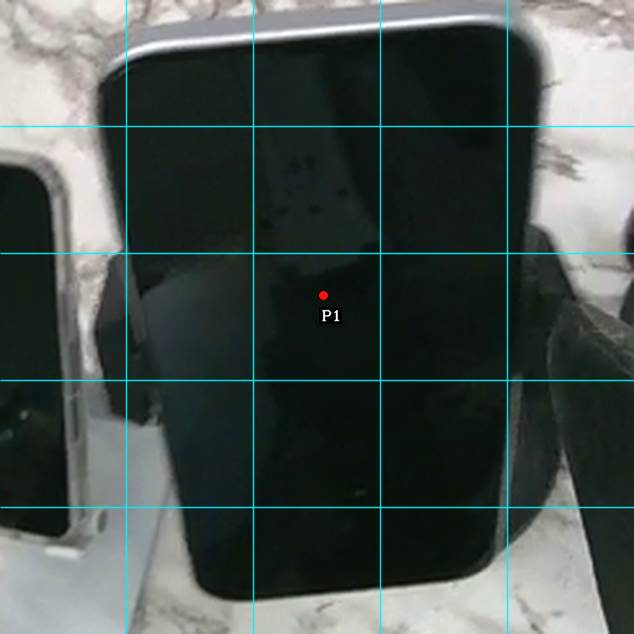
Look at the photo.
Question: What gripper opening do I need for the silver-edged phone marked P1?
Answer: ~7.5 centimetres

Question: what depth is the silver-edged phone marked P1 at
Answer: ~17.7 centimetres

